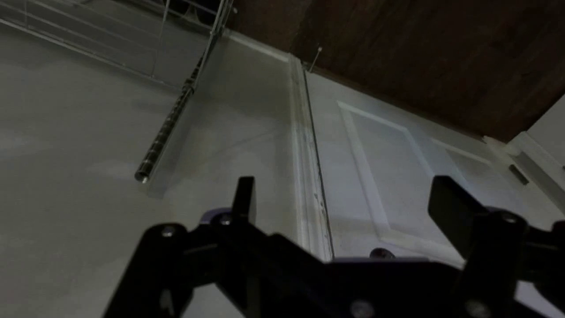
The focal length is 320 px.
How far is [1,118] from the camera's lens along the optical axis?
40.4 centimetres

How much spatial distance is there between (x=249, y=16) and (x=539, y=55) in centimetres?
89.2

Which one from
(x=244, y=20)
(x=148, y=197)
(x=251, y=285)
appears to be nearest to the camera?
(x=251, y=285)

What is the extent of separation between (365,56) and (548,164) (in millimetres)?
685

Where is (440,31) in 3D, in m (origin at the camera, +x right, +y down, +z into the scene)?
(0.471, -0.390, 0.977)

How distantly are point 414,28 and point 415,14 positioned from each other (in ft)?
0.130

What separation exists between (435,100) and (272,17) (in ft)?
1.998

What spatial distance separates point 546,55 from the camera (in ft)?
3.272

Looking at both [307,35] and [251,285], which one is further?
[307,35]

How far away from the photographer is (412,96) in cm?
109.2

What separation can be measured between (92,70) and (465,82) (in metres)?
1.058

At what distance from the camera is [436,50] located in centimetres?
100.9

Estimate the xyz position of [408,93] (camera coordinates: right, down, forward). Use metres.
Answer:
(0.415, -0.224, 1.088)

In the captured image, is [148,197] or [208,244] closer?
[208,244]

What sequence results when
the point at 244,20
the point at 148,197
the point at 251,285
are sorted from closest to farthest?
1. the point at 251,285
2. the point at 148,197
3. the point at 244,20

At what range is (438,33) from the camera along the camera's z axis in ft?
3.215

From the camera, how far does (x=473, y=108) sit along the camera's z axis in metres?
1.113

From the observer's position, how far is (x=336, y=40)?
3.231 ft

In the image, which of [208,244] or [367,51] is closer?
[208,244]

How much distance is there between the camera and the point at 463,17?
95.3 cm

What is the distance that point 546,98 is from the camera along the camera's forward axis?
108.0cm

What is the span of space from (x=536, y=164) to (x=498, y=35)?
0.450m

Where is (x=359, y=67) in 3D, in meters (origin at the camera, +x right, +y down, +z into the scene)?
(0.240, -0.296, 1.036)
